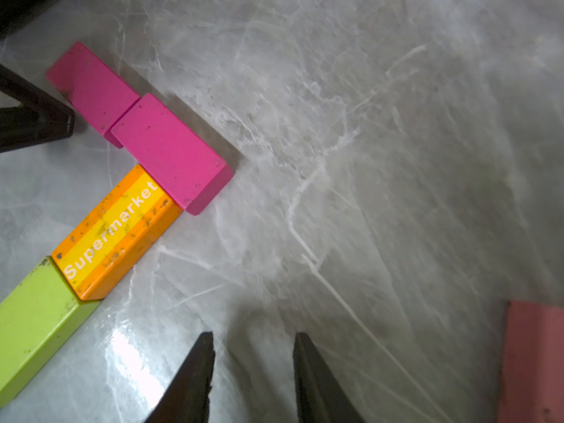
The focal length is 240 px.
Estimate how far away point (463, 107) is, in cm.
11.9
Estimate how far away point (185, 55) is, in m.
0.147
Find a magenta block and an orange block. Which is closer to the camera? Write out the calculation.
Magenta block: pixel (92, 87), depth ≈ 13.1 cm
Orange block: pixel (113, 237), depth ≈ 11.0 cm
Comparison: 11.0 < 13.1
Answer: orange block
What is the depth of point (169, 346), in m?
0.110
